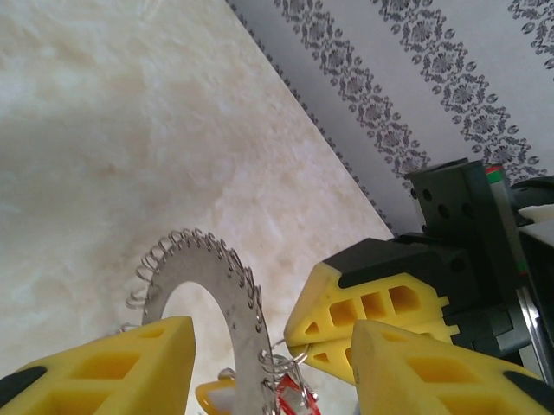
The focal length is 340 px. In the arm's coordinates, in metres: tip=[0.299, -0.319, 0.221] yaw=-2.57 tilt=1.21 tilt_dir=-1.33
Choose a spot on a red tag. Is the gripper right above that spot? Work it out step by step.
Red tag: pixel (289, 393)
Where the gripper would land: (68, 402)
Offset right in the image ≈ 0.052 m
Offset up in the image ≈ -0.005 m (as if seen from straight overhead; perspective puts the point's pixel above the landing spot)
Image right, in the arm's axes = (cos(yaw), sin(yaw)) = (cos(-2.57), sin(-2.57)) = (-0.841, -0.541)
Image up, in the arm's axes = (-sin(yaw), cos(yaw)) = (0.541, -0.841)
Move = offset right × image right + offset up × image up = 0.052 × (-0.841, -0.541) + (-0.005) × (0.541, -0.841) = (-0.046, -0.024) m
Goal = tip + move = (0.299, -0.319) + (-0.046, -0.024) = (0.253, -0.343) m
Length of the move = √((-0.046)² + (-0.024)²) = 0.052 m
Lined up (within 0.02 m)? 0.052 ≥ 0.02, so no
